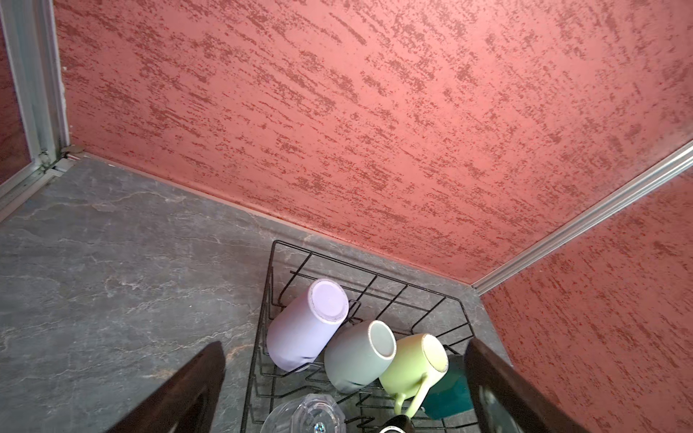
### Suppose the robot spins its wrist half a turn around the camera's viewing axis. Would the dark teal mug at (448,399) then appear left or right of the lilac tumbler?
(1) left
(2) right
1

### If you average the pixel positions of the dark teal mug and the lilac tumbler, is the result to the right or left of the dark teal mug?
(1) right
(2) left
2

